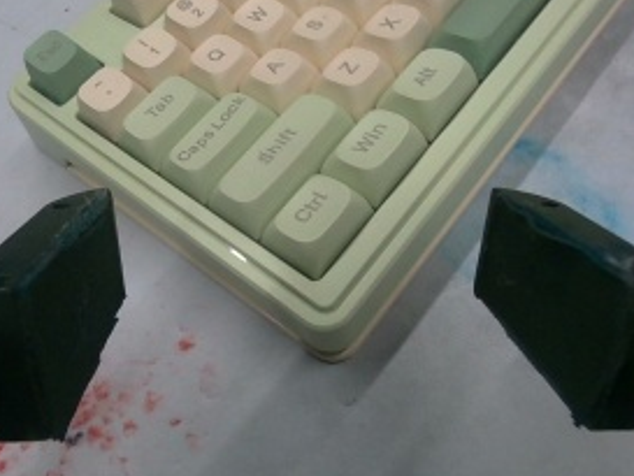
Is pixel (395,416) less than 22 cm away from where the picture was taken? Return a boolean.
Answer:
true
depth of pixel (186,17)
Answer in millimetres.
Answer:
153 mm
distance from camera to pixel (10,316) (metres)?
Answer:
0.066 m
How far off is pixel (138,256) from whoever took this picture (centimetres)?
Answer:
15.5 cm
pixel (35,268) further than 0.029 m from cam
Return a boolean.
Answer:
true
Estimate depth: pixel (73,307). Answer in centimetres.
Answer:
8.1 cm
